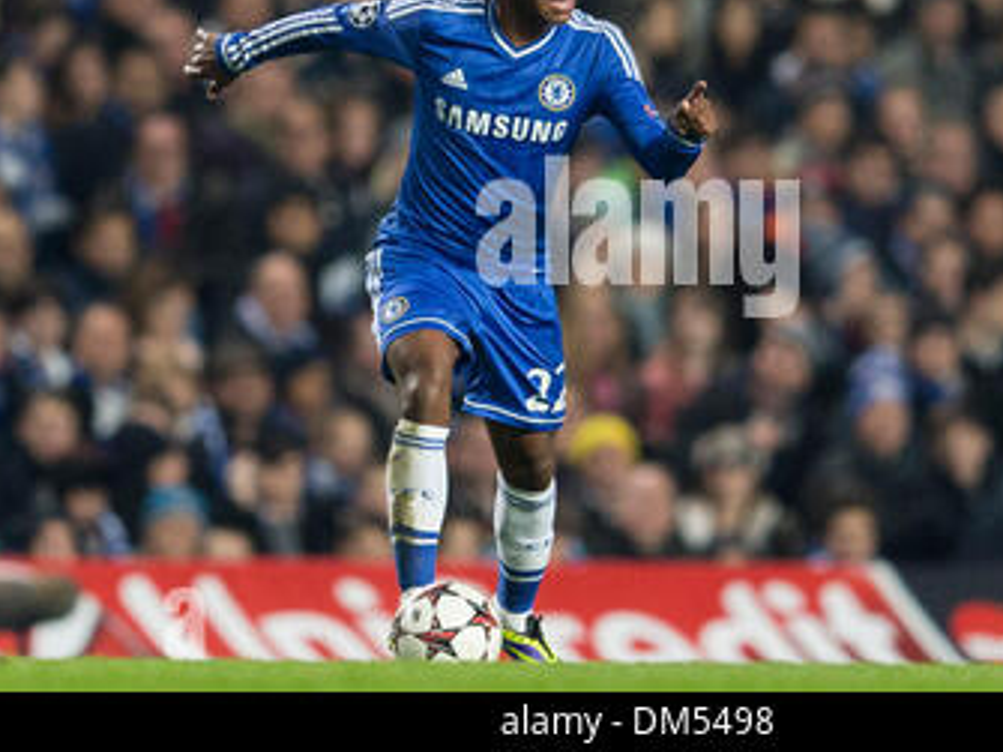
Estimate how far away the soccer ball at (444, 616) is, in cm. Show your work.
Opposite edges: (388, 635), (502, 634)
Physical span: about 31.5 cm
Span in the image = sqrt((502 - 388)^2 + (635 - 634)^2) = 114 px
Focal length: about 2790 px
Depth = focal length * physical span / span in the image = 2790 * 31.5 / 114 = 770.9 cm
